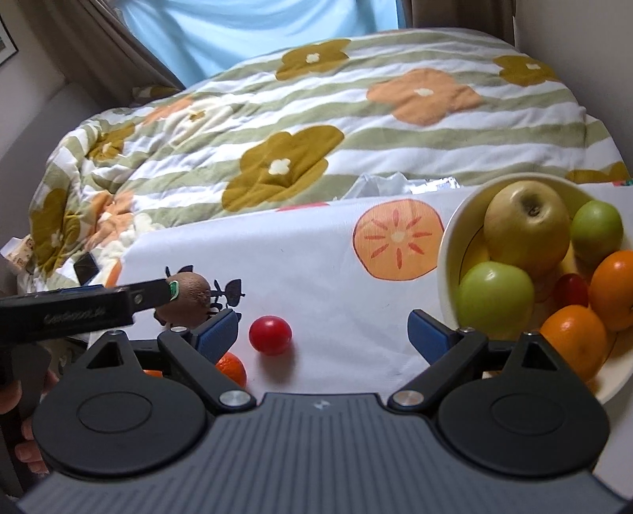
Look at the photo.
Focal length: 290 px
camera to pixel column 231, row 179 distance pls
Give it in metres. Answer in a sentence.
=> From the viewpoint of this photo, pixel column 231, row 179 is 0.678 m away.
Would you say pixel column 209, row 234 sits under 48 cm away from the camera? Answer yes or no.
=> yes
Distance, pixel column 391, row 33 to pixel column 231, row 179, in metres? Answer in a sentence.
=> The distance separating pixel column 391, row 33 and pixel column 231, row 179 is roughly 0.810 m.
